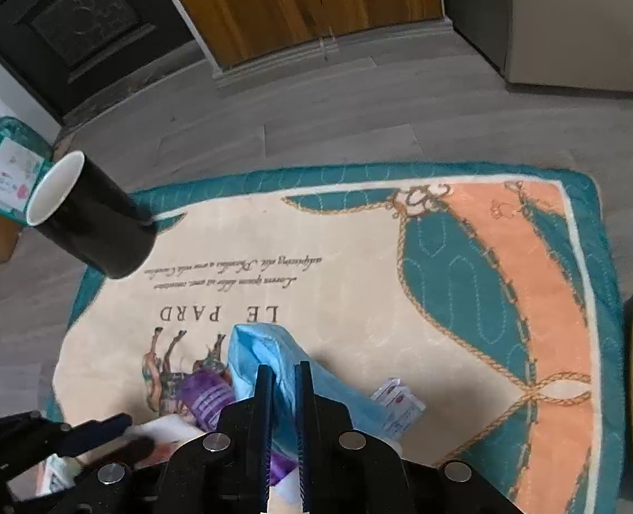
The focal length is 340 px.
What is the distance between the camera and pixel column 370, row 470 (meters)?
approximately 0.062 m
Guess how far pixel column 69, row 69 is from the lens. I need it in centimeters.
approximately 103.6 cm
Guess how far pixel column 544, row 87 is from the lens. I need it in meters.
approximately 0.604 m
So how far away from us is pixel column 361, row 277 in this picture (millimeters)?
approximately 244 mm
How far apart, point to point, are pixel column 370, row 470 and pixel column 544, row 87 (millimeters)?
approximately 887 mm
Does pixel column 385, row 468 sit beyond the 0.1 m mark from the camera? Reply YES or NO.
NO
